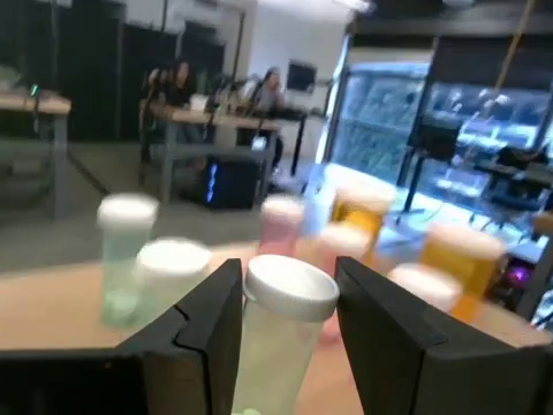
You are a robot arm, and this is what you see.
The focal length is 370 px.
depth from camera for the white-capped bottle at pixel x=277, y=334
Give it in meters. Tell me briefly.
About 0.09m from the camera.
If I'm looking through this camera, how far away is point x=406, y=118 (meters)? Tell me briefly.
4.43m, roughly.
Measure the white-capped bottle at pixel x=277, y=334 to point x=528, y=99, straight line. Give it in meters. Tell me briefly.
Looks like 4.44m.
How much distance separates the camera from point x=504, y=157 (meters)? Tell me briefly.
Somewhere near 3.72m.
In this picture, how far from the camera is point x=288, y=32 (meters)? Answer in a sentence.
Its depth is about 4.53m.
Can you see whether point x=494, y=93 or point x=227, y=175 is farther from the camera? Answer in a sentence.
The farther one is point x=494, y=93.
If you measured straight from point x=504, y=157 to point x=288, y=32 with a ruler, what would you get (meters)? Tell me briefly.
Around 2.74m, point to point.
